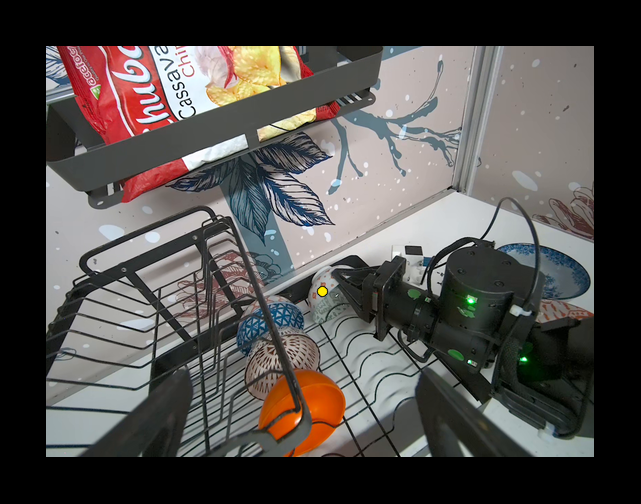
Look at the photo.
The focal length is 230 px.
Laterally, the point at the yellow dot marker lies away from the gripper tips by 42 mm right.
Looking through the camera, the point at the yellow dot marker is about 425 mm away.
